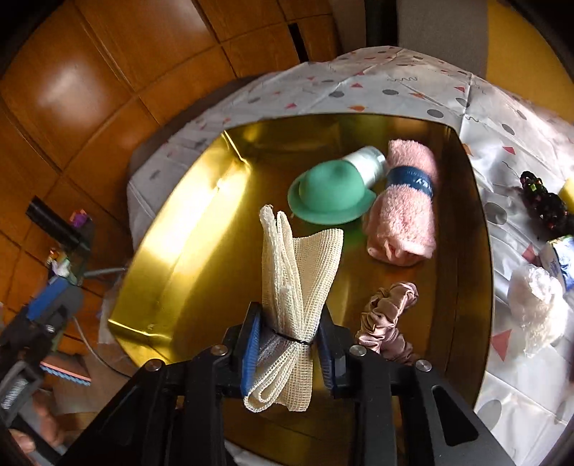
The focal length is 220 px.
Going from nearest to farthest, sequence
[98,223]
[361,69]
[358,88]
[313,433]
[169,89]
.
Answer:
[313,433] → [358,88] → [361,69] → [169,89] → [98,223]

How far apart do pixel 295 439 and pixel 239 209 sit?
22.4cm

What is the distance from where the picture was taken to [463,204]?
5.11 inches

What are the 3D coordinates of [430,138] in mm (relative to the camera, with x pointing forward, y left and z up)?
(162, -143, 111)

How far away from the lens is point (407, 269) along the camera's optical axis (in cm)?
14.8

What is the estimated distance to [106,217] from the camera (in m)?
0.672

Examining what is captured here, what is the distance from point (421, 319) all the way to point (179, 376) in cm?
14.9

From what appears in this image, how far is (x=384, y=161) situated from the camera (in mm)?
165

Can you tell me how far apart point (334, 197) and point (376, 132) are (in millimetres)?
105

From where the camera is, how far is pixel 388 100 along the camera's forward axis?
0.889ft

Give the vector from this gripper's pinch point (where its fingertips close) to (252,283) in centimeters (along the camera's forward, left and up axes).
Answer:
(5.7, 2.9, 0.8)

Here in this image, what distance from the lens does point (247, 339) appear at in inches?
3.31

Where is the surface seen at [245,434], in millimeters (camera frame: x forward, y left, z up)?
(124, 30, -142)

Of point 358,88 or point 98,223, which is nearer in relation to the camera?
point 358,88

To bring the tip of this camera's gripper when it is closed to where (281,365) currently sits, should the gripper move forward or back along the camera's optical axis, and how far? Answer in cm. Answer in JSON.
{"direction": "back", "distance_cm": 3.7}

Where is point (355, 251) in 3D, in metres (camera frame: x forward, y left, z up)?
(0.169, -0.056, -0.001)

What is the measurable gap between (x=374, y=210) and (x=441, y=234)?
2.65 inches

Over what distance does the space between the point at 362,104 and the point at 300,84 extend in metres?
0.200

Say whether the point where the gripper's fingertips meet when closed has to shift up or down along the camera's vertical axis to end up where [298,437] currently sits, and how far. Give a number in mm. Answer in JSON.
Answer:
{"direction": "down", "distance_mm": 96}

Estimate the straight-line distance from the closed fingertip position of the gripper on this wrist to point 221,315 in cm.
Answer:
7.9

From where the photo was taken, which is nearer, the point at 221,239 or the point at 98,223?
the point at 221,239

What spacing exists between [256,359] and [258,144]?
0.262 m

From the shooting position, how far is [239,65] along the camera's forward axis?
68.1 centimetres

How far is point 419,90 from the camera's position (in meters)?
0.267

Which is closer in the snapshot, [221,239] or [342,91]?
[221,239]

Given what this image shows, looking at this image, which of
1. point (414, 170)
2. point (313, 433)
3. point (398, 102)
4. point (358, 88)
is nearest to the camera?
point (313, 433)

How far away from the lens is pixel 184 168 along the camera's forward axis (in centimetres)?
34.1
